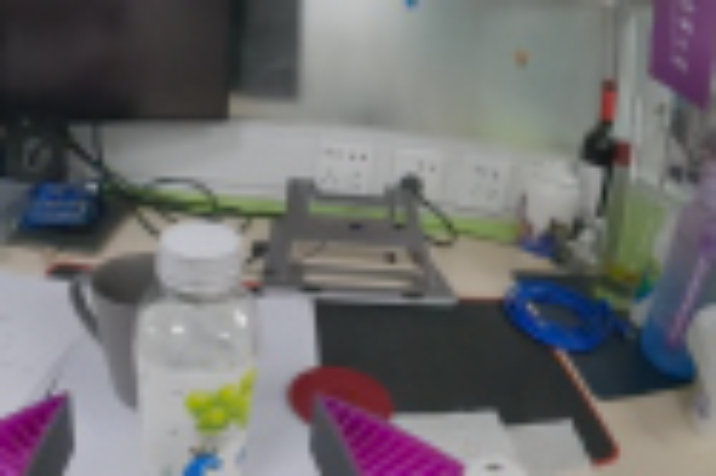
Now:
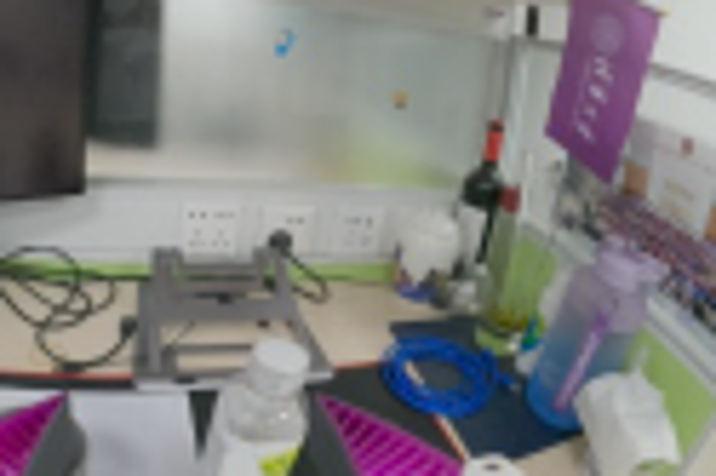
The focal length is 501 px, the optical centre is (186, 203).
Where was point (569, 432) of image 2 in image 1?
[679, 381]
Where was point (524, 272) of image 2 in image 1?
[637, 225]
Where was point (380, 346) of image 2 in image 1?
[503, 287]
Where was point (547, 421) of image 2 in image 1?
[659, 367]
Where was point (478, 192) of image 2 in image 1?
[596, 151]
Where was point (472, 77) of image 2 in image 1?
[586, 41]
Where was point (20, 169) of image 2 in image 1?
[165, 91]
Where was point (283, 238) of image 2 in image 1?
[414, 181]
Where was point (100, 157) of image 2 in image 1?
[242, 95]
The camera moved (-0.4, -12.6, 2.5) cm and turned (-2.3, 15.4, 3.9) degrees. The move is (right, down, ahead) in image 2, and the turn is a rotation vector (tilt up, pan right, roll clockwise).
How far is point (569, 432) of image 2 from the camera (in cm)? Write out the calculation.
Match in image 1: (679, 381)
Lens distortion: too large to triangulate
Depth ≈ 40.9 cm
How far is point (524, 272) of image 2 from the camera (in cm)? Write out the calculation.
Match in image 1: (637, 225)
Lens distortion: too large to triangulate
Depth ≈ 56.1 cm
